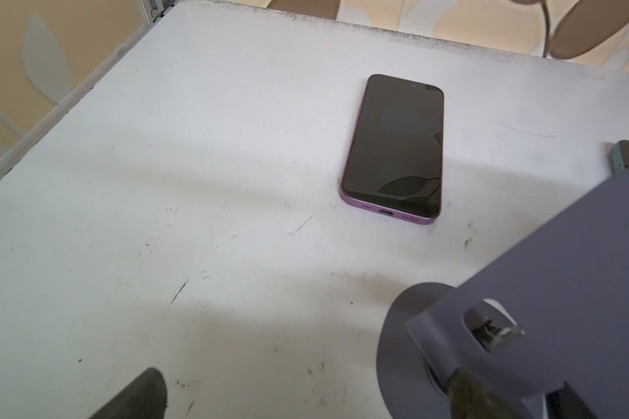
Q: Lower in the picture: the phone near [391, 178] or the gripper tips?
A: the gripper tips
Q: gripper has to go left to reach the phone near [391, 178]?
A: nope
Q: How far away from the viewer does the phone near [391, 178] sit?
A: 20.6cm
